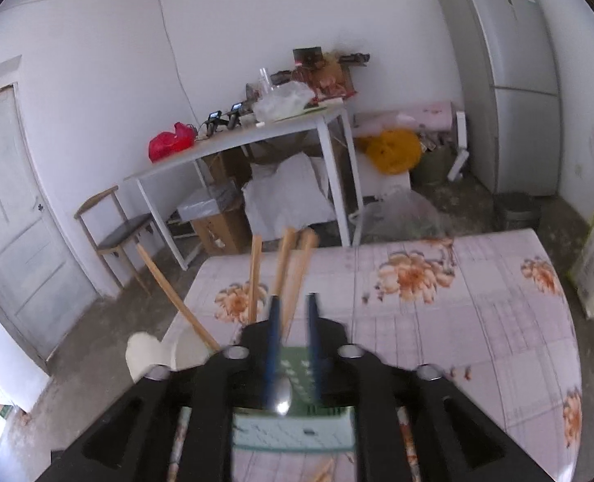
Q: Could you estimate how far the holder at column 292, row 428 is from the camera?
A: 0.14 metres
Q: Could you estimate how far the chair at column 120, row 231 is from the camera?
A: 1.42 metres
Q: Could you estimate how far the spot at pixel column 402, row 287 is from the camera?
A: 0.38 metres
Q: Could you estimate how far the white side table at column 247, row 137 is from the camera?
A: 0.89 metres
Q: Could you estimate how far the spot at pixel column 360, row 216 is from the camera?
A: 1.31 metres
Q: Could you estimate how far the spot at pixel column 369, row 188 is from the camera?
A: 1.59 metres
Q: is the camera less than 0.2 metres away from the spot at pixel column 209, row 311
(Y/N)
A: N
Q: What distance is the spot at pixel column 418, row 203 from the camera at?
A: 1.19 metres
